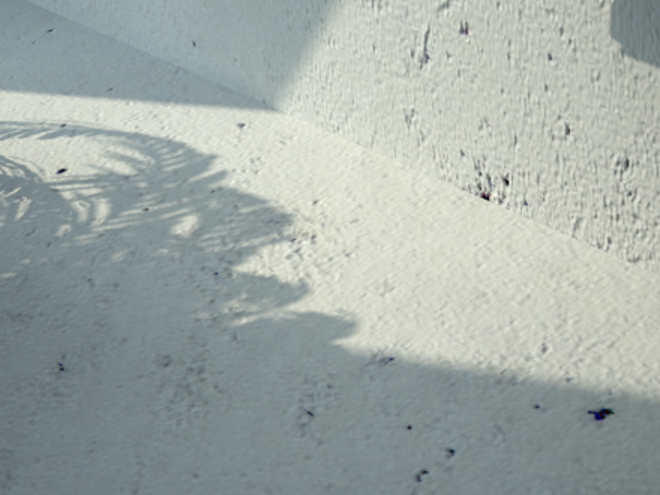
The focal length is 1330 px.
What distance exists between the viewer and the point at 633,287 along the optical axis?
4.42 feet

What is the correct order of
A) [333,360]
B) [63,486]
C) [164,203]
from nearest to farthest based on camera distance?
[63,486] → [333,360] → [164,203]

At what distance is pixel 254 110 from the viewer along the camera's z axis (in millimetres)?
1717

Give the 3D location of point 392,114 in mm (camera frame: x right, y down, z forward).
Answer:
(71, -153, 1541)

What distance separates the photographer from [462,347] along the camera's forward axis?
4.28ft

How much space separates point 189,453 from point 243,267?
277 millimetres

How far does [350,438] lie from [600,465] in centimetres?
22

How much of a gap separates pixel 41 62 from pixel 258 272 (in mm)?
653

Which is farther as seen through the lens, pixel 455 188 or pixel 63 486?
pixel 455 188

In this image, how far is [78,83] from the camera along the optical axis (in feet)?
6.03

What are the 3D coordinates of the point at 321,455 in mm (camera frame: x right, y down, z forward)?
(-8, 186, 1210)

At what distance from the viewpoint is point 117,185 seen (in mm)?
1612

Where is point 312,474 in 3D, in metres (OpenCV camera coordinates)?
(-0.02, 0.20, 1.19)

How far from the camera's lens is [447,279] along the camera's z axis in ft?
4.56

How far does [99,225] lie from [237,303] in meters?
0.24

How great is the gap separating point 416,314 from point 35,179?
564 mm

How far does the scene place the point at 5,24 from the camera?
79.8 inches

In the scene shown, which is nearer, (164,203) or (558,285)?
(558,285)

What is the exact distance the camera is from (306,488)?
1179 mm

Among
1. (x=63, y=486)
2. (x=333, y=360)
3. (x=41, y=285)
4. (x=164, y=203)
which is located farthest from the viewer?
(x=164, y=203)

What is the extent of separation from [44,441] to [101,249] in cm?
30

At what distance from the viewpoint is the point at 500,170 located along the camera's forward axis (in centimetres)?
145
